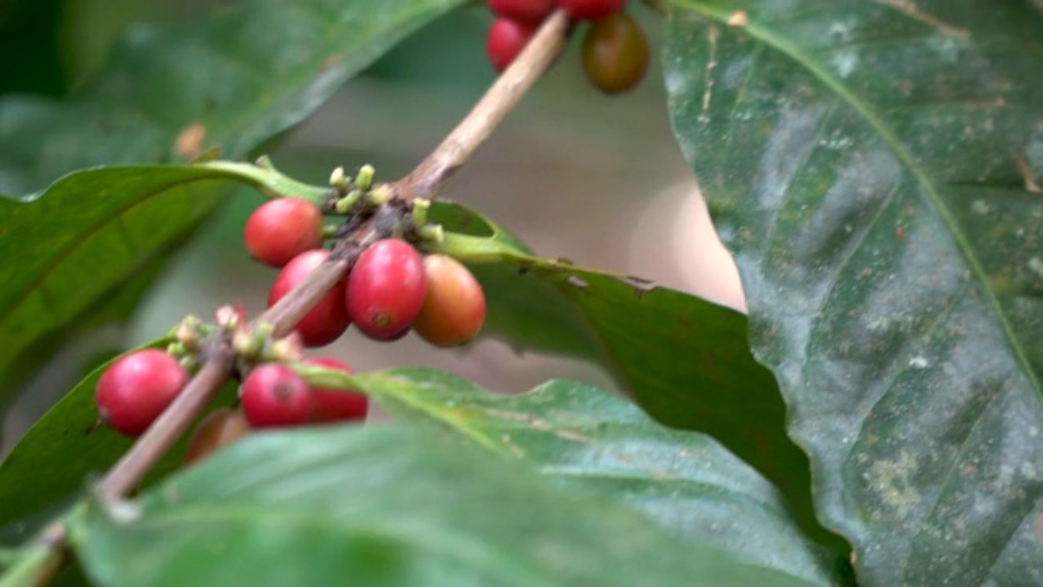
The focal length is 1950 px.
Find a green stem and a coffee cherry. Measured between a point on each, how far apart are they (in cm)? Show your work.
Green stem: at (272, 181), depth ~ 29.6 cm
Coffee cherry: at (387, 289), depth ~ 26.8 cm
Gap across the image ~ 2.5 cm
Depth gap = 29.6 - 26.8 = 2.8 cm
Straight-line distance = sqrt(gap across the image**2 + depth gap**2) = sqrt(2.5**2 + 2.8**2) = 3.8 cm
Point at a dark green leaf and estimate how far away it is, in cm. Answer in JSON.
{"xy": [642, 348], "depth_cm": 31.8}
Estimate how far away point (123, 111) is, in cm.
39.7
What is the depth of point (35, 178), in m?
0.391
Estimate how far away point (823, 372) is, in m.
0.281
